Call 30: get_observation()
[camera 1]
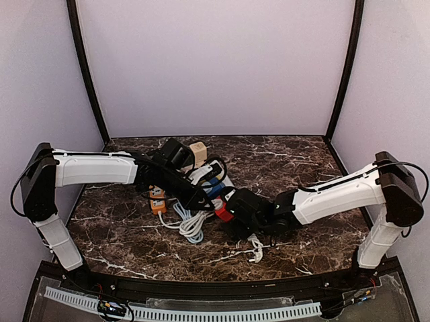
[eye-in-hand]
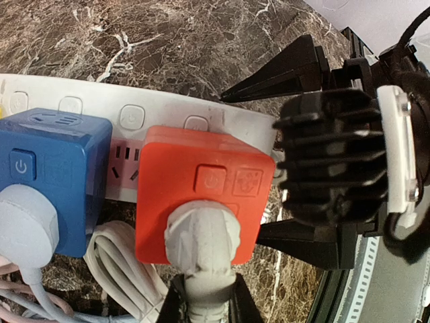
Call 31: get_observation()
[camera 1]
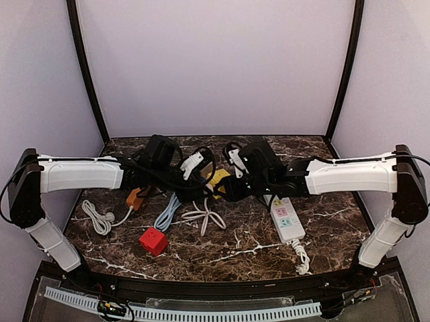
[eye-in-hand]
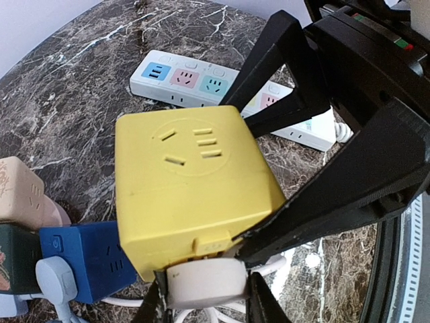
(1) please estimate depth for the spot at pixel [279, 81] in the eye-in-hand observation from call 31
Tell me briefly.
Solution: Close to 37.1 centimetres.
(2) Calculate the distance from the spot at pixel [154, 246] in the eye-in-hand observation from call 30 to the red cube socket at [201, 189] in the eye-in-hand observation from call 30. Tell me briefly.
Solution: About 3.5 centimetres apart.
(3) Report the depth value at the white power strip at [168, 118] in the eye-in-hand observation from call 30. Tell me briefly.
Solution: Roughly 14.1 centimetres.
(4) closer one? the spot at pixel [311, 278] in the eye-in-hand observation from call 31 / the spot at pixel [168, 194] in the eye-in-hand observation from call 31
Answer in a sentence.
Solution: The spot at pixel [168, 194] in the eye-in-hand observation from call 31 is nearer the lens.
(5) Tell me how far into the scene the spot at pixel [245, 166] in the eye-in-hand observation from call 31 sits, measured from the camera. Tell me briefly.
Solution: Close to 8.3 centimetres.
